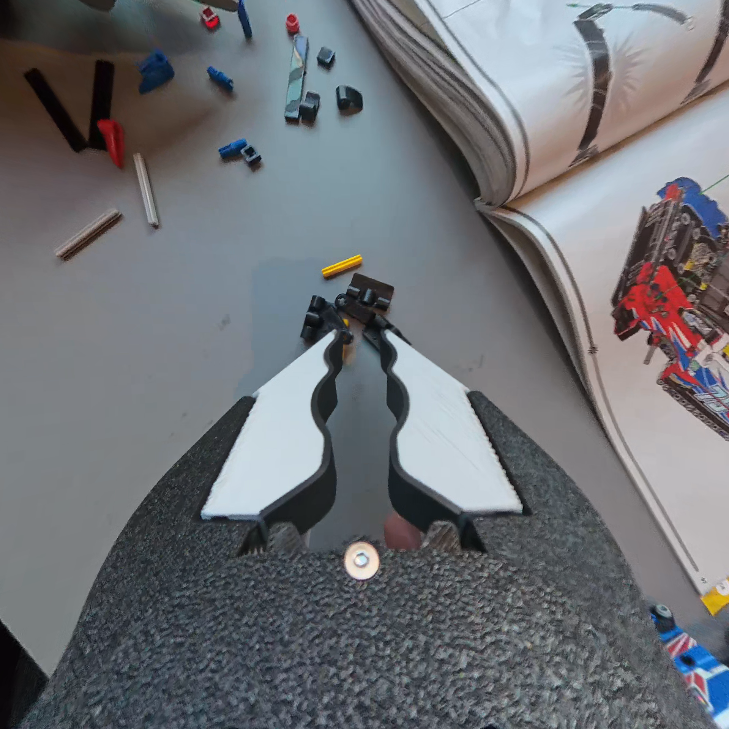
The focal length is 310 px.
What's the z-distance of the spot at pixel (710, 563) from the camera? Roughly is fine. Reply in plain English.
=> Maybe 7in.
Between the spot at pixel (324, 13) and the spot at pixel (652, 222), what's the distance? Roughly is fine. Reply in plain English.
=> ~8in
distance from camera to the spot at pixel (374, 254)? Roughly is fine. Reply in plain English.
=> I'd say 7in.
Need to know if the spot at pixel (723, 654) is further from the camera than the spot at pixel (652, 222). Yes or no?
=> Yes
Does the gap between the lens and the spot at pixel (9, 403) exceed 13in? Yes or no?
=> No
How far does the spot at pixel (710, 563) sit from the spot at pixel (92, 150)? Roughly is fine. Reply in plain English.
=> About 16in, straight-line.
Tell me how far it is between the spot at pixel (374, 254) and the spot at pixel (9, 403). Roughly is fine. Reply in plain English.
=> Roughly 8in.
